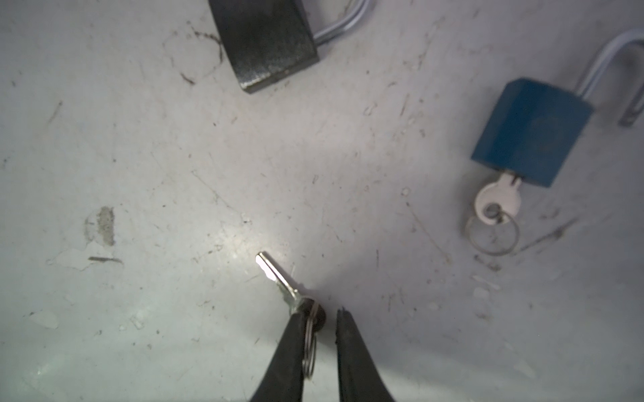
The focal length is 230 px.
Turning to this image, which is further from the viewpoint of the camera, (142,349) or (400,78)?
(142,349)

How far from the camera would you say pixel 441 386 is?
0.10m

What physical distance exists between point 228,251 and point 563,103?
0.13 meters

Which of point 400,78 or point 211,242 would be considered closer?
point 400,78

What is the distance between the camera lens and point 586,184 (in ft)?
0.25

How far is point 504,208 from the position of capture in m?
0.07

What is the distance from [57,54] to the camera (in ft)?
0.31

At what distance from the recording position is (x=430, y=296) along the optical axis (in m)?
0.09

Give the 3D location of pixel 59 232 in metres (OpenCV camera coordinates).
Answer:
(-0.127, 0.018, 0.111)

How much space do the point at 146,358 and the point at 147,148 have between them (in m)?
0.10

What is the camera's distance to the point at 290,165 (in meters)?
0.09

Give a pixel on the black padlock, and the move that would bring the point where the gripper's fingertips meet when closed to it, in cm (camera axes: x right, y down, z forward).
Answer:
(264, 42), offset (-1.6, -9.6, -2.2)

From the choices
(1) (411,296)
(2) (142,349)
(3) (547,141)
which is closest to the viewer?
(3) (547,141)

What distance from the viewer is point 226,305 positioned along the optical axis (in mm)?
104

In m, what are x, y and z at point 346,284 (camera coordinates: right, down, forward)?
(0.012, 0.035, 0.095)

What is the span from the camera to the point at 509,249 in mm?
83

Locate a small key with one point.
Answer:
(275, 276)

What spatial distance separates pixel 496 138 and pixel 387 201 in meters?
0.04

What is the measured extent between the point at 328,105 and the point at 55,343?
0.615ft

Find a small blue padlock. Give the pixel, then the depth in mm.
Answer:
(529,135), 68 mm
